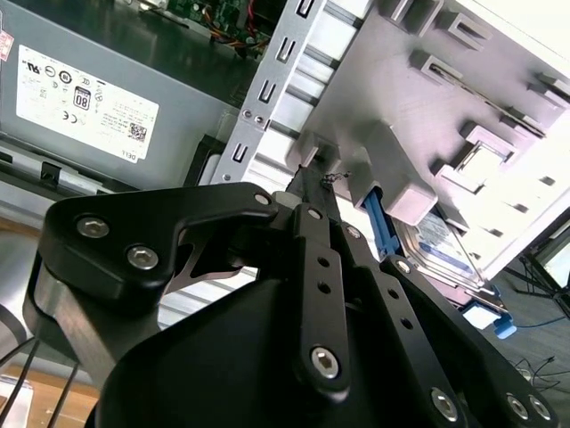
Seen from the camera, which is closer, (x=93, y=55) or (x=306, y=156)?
(x=93, y=55)

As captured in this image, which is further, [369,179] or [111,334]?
[369,179]

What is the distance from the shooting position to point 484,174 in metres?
0.36

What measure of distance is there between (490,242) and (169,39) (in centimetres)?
41.6

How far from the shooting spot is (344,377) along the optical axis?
0.204 ft

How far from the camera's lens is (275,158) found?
1.265 feet

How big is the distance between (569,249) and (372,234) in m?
1.23

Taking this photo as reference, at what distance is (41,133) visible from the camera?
0.21 metres

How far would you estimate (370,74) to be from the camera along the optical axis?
0.33 metres

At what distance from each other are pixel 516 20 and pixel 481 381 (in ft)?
1.12

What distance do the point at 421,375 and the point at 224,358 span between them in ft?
0.13

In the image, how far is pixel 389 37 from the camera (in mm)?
313

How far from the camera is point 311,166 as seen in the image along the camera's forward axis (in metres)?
0.35

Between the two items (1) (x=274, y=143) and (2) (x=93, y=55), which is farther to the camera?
(1) (x=274, y=143)

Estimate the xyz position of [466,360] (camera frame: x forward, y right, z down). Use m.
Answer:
(0.090, 0.047, 0.038)

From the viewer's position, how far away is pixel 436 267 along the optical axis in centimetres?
27.5

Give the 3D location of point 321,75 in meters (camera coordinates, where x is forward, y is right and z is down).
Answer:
(0.338, 0.036, -0.131)

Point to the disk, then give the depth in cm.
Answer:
[443, 239], 32.7 cm
